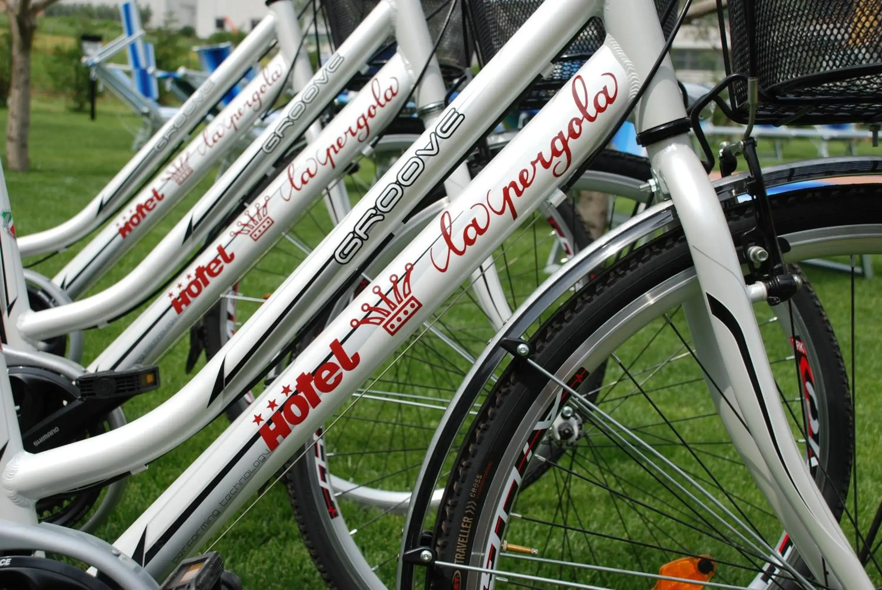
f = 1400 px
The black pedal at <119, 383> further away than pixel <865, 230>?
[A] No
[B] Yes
B

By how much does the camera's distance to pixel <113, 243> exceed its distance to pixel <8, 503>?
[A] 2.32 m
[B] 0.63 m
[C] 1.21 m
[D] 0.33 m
B

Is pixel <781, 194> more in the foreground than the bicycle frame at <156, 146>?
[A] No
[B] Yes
B

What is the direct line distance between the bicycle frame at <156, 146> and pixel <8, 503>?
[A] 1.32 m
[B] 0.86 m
B

